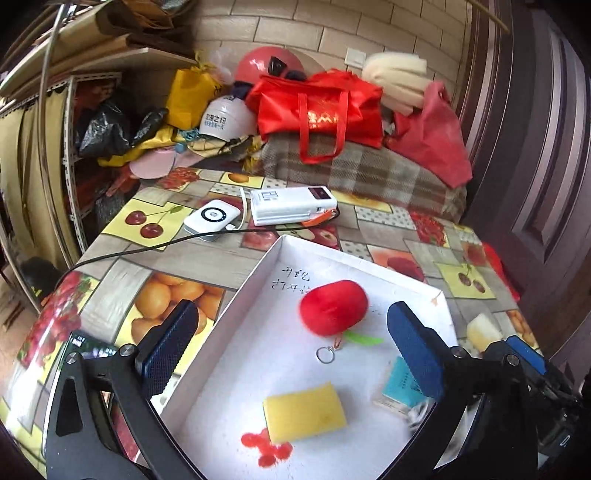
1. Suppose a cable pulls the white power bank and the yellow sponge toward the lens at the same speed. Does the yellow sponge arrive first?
yes
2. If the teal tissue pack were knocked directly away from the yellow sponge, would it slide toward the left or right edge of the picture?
right
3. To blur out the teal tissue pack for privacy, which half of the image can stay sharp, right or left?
left
